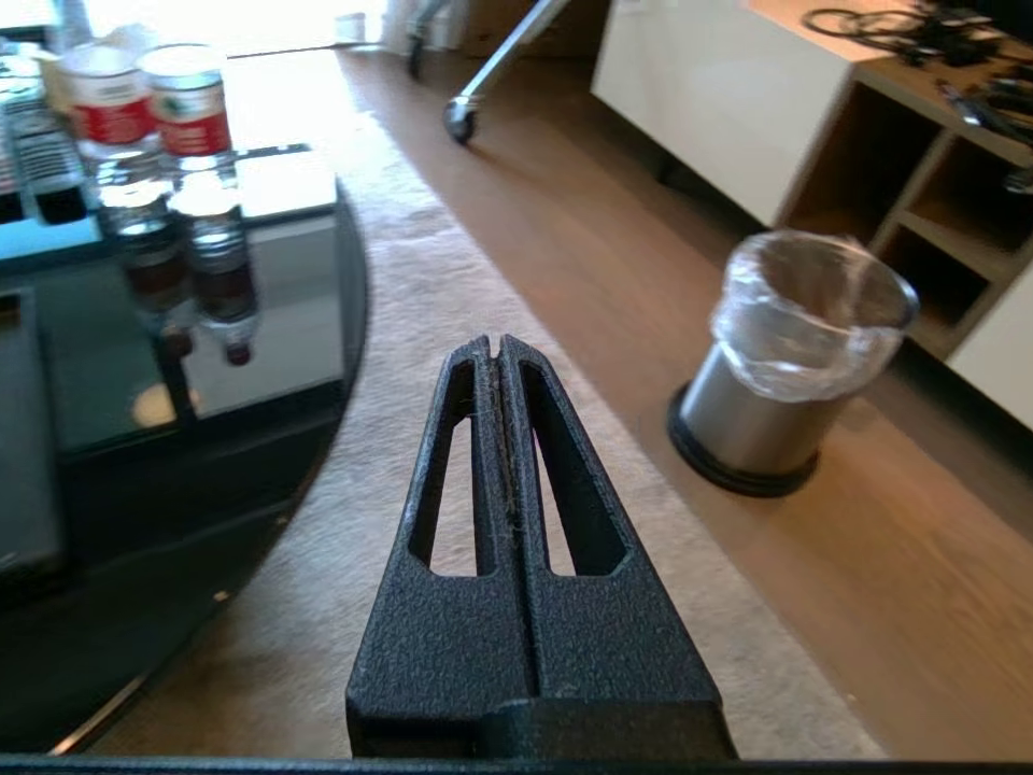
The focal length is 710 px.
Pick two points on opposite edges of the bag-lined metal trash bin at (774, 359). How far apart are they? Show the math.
Actual size ≈ 36.8 cm
Edges: (697, 471), (855, 243)
Apparent size = √((855 − 697)² + (471 − 243)²) = 277 px
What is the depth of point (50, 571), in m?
0.353
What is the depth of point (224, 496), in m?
0.401
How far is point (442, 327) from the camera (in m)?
1.216
